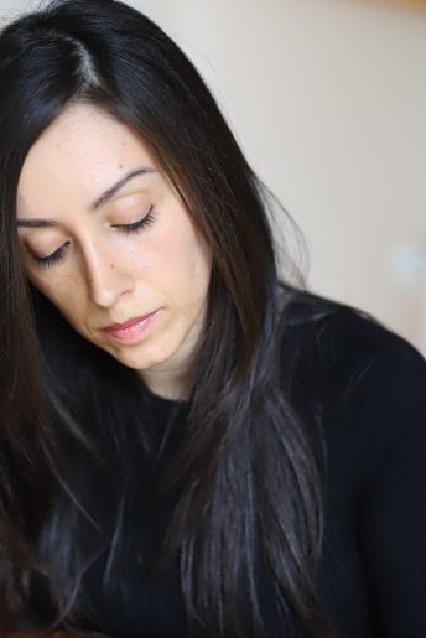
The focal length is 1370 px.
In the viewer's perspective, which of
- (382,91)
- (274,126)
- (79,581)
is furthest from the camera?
(274,126)

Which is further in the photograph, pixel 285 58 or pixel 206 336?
pixel 285 58

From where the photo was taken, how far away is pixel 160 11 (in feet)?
13.1

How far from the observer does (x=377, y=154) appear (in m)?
2.83

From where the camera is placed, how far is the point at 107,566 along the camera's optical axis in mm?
1225

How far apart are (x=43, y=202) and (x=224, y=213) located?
144 mm

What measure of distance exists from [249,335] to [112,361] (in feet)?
0.58

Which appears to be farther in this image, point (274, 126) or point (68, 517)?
point (274, 126)

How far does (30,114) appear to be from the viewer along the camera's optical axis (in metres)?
1.02

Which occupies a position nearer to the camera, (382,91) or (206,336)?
(206,336)

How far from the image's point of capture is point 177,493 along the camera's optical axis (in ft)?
3.89

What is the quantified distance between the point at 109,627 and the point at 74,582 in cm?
5

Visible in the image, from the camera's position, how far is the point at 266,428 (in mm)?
1137

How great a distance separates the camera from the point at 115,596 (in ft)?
3.99

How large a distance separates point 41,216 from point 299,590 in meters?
0.37

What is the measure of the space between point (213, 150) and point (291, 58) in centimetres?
215

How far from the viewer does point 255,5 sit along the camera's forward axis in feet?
10.9

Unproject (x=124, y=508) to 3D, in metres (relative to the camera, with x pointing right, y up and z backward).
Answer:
(-0.08, -0.17, -1.23)

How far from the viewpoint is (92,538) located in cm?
124

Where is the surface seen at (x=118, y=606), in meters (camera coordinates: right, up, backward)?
(-0.08, -0.26, -1.22)

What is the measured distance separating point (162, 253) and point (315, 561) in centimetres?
29

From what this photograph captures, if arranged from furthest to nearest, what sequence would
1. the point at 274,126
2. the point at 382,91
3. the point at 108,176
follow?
1. the point at 274,126
2. the point at 382,91
3. the point at 108,176

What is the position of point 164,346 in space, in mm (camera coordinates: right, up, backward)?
(-40, -22, -1107)
